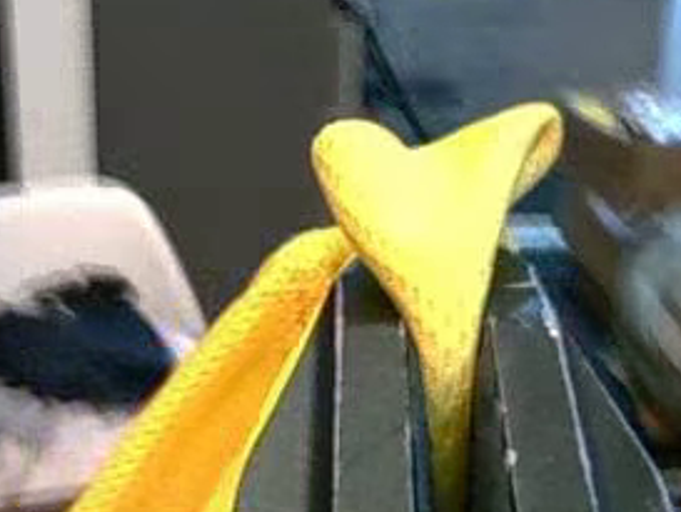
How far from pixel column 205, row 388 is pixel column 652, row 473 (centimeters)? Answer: 4.9 centimeters.
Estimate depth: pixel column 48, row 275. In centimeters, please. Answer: 109.9 centimeters.
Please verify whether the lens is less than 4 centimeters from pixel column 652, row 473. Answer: No.
